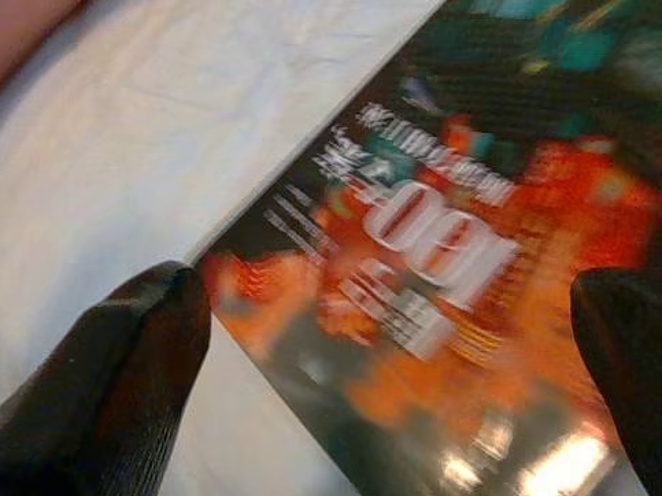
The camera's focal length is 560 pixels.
Of the spot at (388, 39) and the spot at (351, 317), the one sitting further away is the spot at (388, 39).
From the spot at (104, 248) to the spot at (624, 374) it is 22.5 cm.
Seen from the camera, the spot at (104, 248) lies at a depth of 25.4 cm.
The spot at (351, 317) lies at a distance from the spot at (573, 104) of about 9.2 cm.
For the spot at (590, 288) versus the spot at (573, 104), the deeper object is the spot at (573, 104).
The 3D distance between the spot at (388, 39) and the spot at (633, 250) comes to 14.8 cm.
Seen from the camera, the spot at (624, 374) lies at a depth of 8.5 cm.
